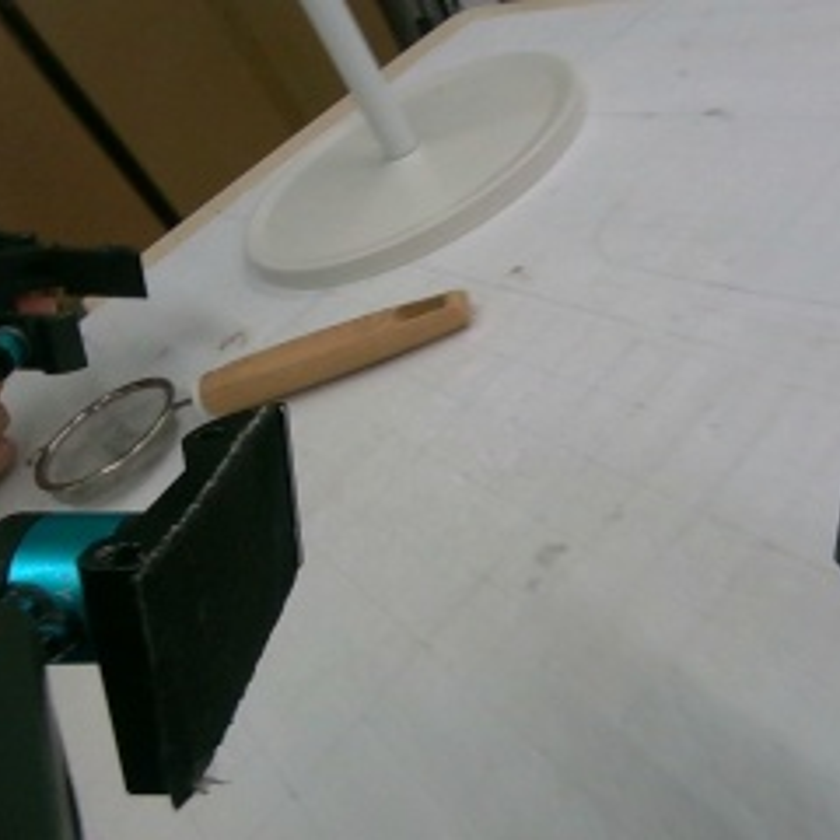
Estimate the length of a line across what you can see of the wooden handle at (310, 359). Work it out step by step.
True span ≈ 12.0 cm
Edges: (199, 400), (466, 303)
Span in the image = √((466 − 199)² + (400 − 303)²) = 284 px
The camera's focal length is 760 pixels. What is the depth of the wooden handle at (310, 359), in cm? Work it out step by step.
Distance from the camera = focal length × true span / span in the image = 760 × 12.0 / 284 = 32.1 cm
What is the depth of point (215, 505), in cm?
8.0
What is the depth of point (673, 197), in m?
0.306
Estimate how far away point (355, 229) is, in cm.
39.0
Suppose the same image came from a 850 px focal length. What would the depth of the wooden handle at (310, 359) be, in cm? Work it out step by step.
Distance from the camera = focal length × true span / span in the image = 850 × 12.0 / 284 = 35.9 cm
